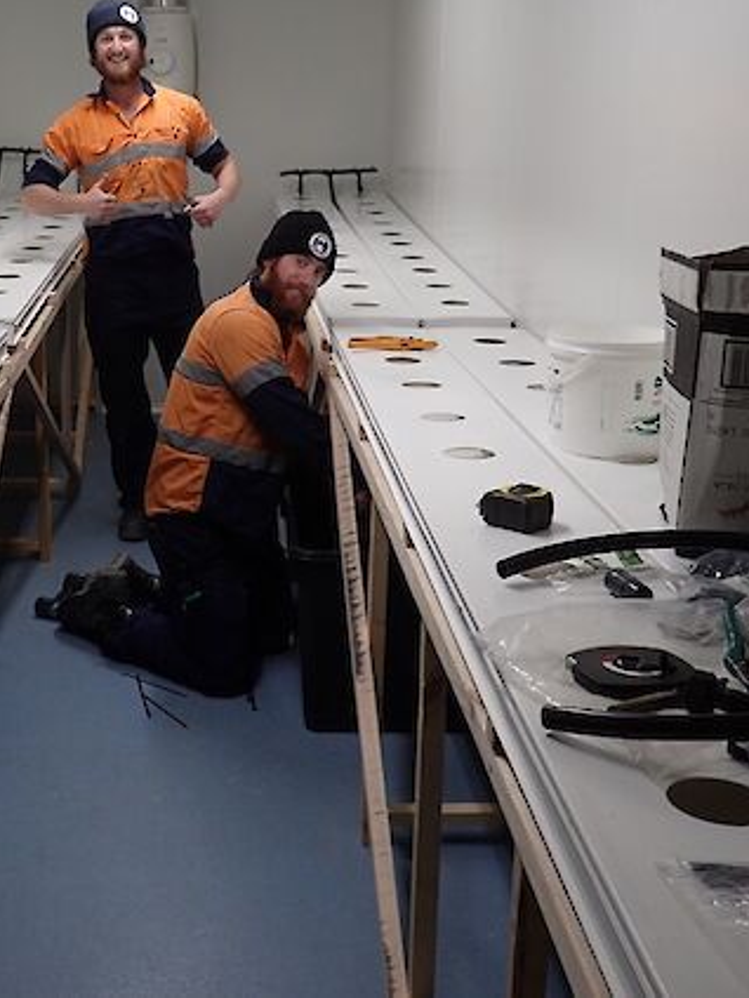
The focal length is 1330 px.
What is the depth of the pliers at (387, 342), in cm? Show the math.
Opposite edges: (347, 343), (437, 343)
Physical size across the line of sight ≈ 19.5 cm
Size in the image = 437 - 347 = 90 px
Depth = focal length * physical size / size in the image = 1330 * 19.5 / 90 = 288.2 cm
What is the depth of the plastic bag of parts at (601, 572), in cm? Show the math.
Opposite edges: (506, 579), (668, 579)
Physical size across the line of sight ≈ 18.0 cm
Size in the image = 668 - 506 = 162 px
Depth = focal length * physical size / size in the image = 1330 * 18.0 / 162 = 147.8 cm
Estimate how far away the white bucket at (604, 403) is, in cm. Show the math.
Opposite edges: (607, 327), (607, 461)
Physical size across the line of sight ≈ 19.3 cm
Size in the image = 461 - 327 = 134 px
Depth = focal length * physical size / size in the image = 1330 * 19.3 / 134 = 191.6 cm
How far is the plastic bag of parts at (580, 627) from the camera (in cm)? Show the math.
Opposite edges: (484, 655), (716, 624)
Physical size across the line of sight ≈ 22.6 cm
Size in the image = sqrt((716 - 484)^2 + (655 - 624)^2) = 234 px
Depth = focal length * physical size / size in the image = 1330 * 22.6 / 234 = 128.5 cm
